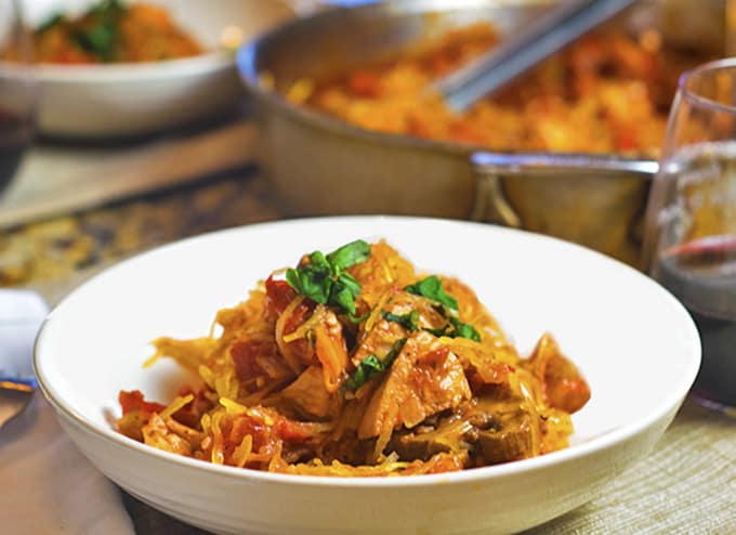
### Let me know the depth of the pan handle seen at (539, 168). Answer in a sentence.
It's about 75cm away.

### Roughly how far is the pan handle seen at (539, 168) from the chopped basil garnish seen at (330, 276) in the actual scene? Tell me briefly.
About 19cm, straight-line.

### Depth estimate for the rim of white bowl seen at (385, 480), please. Answer in a sentence.
The depth is 51cm.

### Which one is more in the foreground, the spot at pixel (13, 44) or the chopped basil garnish seen at (330, 276)? Answer in a sentence.
The chopped basil garnish seen at (330, 276) is closer to the camera.

### How far into the scene is the chicken piece seen at (416, 387), counting from the camera? Tell me briefly.
Approximately 57cm.

### Estimate how far the rim of white bowl seen at (385, 480) lies from the chicken piece seen at (416, 387) in the physical scene. Answer in a sentence.
I'd say 6cm.

### When you look at this photo, can you tell me which of the two, the spot at pixel (53, 225) or the spot at pixel (367, 281), is positioned farther away from the camera that took it? Answer in a sentence.
The more distant is the spot at pixel (53, 225).

